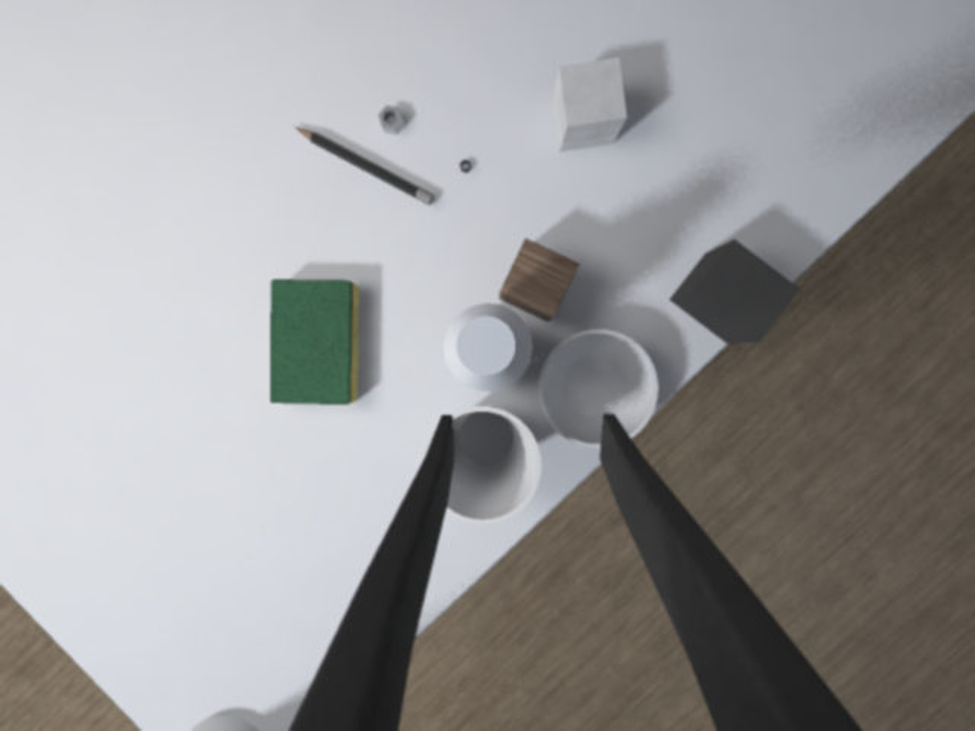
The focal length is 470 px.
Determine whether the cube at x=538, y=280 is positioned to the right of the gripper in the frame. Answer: yes
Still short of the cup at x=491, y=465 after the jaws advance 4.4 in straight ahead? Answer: yes
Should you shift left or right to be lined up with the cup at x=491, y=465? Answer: left
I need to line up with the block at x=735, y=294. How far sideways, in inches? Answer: 6.7 in to the right
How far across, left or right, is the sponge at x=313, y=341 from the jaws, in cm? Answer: 16.3 cm to the left
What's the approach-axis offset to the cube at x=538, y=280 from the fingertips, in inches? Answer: roughly 8.9 in
